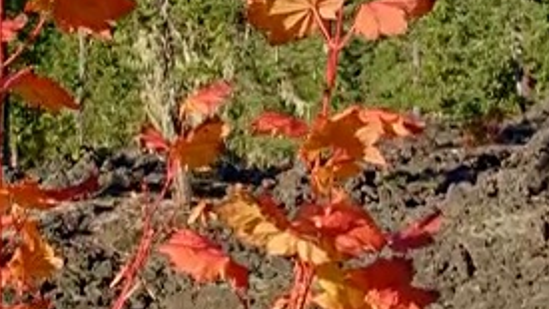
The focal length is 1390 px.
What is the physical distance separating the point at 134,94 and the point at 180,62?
1195 cm

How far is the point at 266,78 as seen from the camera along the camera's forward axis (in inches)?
682

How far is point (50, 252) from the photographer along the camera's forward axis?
7.28 ft

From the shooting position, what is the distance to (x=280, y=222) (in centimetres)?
172

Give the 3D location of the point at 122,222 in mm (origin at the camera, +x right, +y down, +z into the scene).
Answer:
(-1134, 506, 10472)

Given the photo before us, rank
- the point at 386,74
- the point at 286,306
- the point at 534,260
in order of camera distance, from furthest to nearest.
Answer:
the point at 386,74, the point at 534,260, the point at 286,306

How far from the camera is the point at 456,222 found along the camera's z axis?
31.8ft

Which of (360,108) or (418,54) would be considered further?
(418,54)

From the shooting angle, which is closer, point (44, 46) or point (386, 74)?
point (386, 74)

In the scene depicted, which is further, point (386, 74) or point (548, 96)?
point (386, 74)

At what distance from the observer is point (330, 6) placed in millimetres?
1721

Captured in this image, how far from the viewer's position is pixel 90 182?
189 cm

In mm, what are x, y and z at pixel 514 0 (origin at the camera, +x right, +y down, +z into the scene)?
(2870, -1840, 16563)

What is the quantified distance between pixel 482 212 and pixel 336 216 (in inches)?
323

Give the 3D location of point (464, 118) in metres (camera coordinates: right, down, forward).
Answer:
(2.39, -0.45, 17.48)

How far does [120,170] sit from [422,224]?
11004 millimetres

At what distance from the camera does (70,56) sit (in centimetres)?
3386

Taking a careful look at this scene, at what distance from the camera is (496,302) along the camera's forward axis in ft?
25.7

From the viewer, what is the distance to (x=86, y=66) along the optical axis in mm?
32701

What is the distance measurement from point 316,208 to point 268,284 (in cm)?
709

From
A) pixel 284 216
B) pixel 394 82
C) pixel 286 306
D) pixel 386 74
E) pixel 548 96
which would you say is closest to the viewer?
pixel 284 216

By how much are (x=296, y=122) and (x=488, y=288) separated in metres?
6.40

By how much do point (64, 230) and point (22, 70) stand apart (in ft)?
28.6
